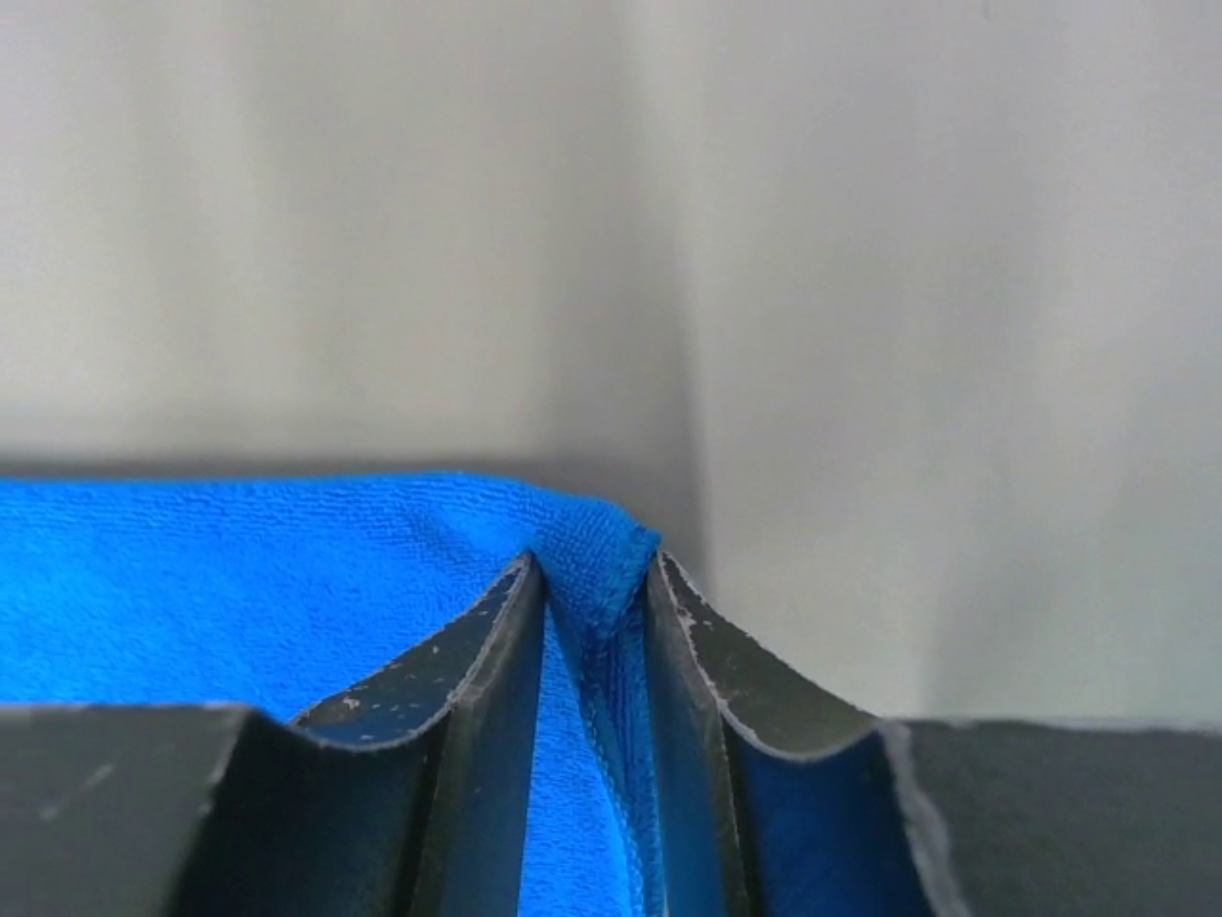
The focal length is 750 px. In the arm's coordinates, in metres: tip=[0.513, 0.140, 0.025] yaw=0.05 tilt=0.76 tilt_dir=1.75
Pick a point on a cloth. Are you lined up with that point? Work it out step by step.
Cloth: at (230, 574)
Where the gripper would land, going straight down: (592, 566)
Error right in the picture ≈ -0.077 m
Error up in the picture ≈ -0.004 m
Picture right, in the arm's axes = (cos(yaw), sin(yaw)) = (cos(0.05), sin(0.05)) = (0.999, 0.050)
Picture up, in the arm's axes = (-sin(yaw), cos(yaw)) = (-0.050, 0.999)
Move = error right × picture right + error up × picture up = -0.077 × (0.999, 0.050) + (-0.004) × (-0.050, 0.999) = (-0.077, -0.008) m
Target = tip + move = (0.513, 0.140) + (-0.077, -0.008) = (0.436, 0.132) m
Length of the move = √((-0.077)² + (-0.008)²) = 0.077 m
Lined up (within 0.02 m)? 0.077 ≥ 0.02, so no
